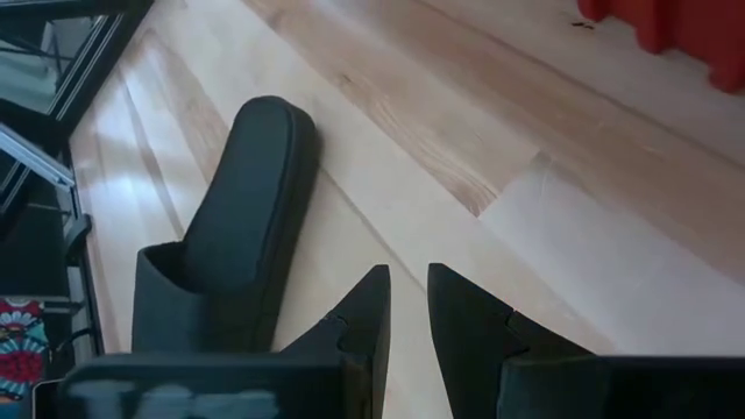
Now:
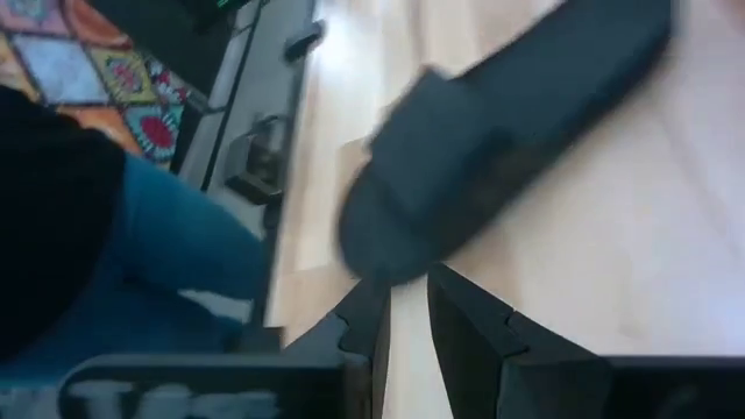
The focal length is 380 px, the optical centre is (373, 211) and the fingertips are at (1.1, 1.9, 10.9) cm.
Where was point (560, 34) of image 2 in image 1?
[237, 164]
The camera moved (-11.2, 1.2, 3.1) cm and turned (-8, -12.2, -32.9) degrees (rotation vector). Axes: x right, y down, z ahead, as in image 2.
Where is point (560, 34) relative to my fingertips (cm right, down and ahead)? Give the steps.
In image 1: (237, 164)
Lens distortion: small
With the camera's turn undone = (237, 164) rotated by (8, 12.2, 32.9) degrees = (377, 70)
Disparity in x = 377 - 560 = -183 px
Pixels from centre = 377 - 373 = 4 px
Depth = (focal length * move right - pixels from centre * move ahead) / disparity = (380 * (-11.2) - 4 * 3.1) / (-183) = (-4256 - 12.4) / (-183) = -4268.4 / (-183) = 23.3 cm
Right of the camera ≈ 11.6 cm
Down from the camera ≈ -11.0 cm
Offset = (right, down, depth) - fingertips = (11.6, -11.0, 23.3) - (1.1, 1.9, 10.9) = (10.5, -12.9, 12.4) cm
Would the fingertips close on that exact spot? no
